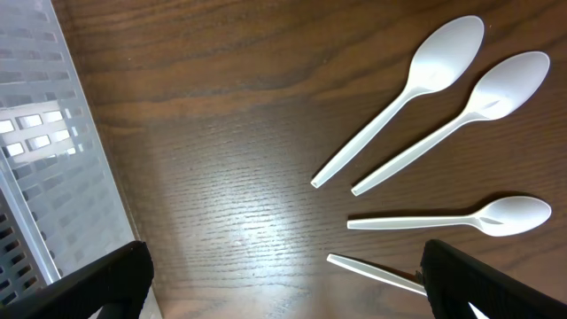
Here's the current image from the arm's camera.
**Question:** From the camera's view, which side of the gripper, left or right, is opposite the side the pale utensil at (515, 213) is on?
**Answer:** Left.

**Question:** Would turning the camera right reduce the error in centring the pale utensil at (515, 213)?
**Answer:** Yes.

